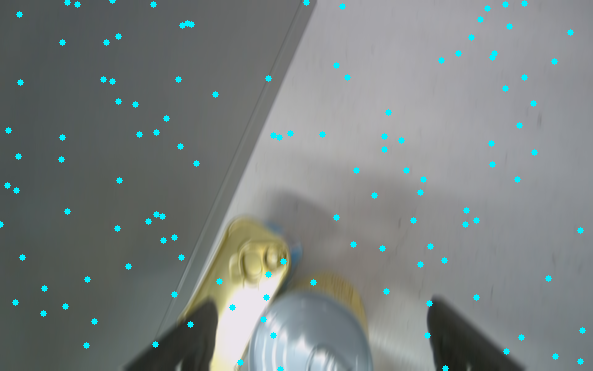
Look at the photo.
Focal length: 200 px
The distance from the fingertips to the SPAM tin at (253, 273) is 7cm.
